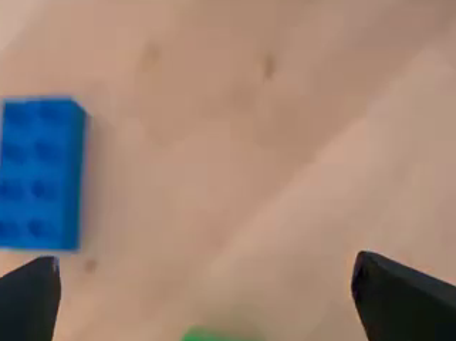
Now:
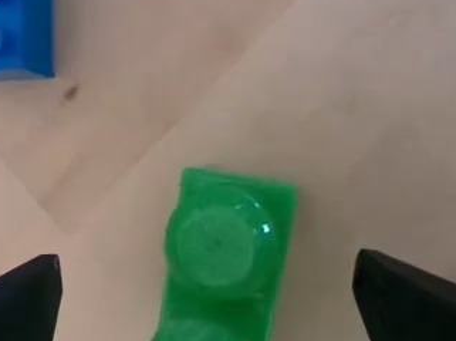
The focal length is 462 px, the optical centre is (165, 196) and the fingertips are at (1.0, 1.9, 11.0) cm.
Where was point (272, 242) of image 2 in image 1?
out of view
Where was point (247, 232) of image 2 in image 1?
out of view
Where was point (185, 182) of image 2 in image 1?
out of view
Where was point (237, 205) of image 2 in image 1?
out of view
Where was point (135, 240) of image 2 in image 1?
out of view
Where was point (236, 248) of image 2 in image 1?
out of view
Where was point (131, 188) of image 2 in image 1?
out of view
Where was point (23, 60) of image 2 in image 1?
[56, 240]
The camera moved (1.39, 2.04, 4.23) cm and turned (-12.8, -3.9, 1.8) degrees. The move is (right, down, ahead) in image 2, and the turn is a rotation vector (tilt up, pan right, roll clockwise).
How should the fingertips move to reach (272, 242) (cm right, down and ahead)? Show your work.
Same point in image 1: out of view, so can't triangulate
Estimated depth ≈ 11.2 cm
Right of the camera = (x - centre x) * depth / focal length = (272 - 165) * 11.2 / 462 = 2.6 cm
Down from the camera = (y - centre y) * depth / focal length = (242 - 196) * 11.2 / 462 = 1.1 cm
Offset = (right, down, depth) - fingertips = (2.6, 1.1, 11.2) - (1.0, 1.9, 11.0) = (1.6, -0.8, 0.2) cm
Between the fingers? maybe
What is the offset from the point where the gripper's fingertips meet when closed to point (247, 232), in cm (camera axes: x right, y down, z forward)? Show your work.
Same point in image 1: out of view, so can't triangulate
Estimated depth ≈ 10.9 cm
Right of the camera = (x - centre x) * depth / focal length = (247 - 165) * 10.9 / 462 = 1.9 cm
Down from the camera = (y - centre y) * depth / focal length = (232 - 196) * 10.9 / 462 = 0.8 cm
Offset = (right, down, depth) - fingertips = (1.9, 0.8, 10.9) - (1.0, 1.9, 11.0) = (0.9, -1.1, -0.1) cm
Between the fingers? maybe
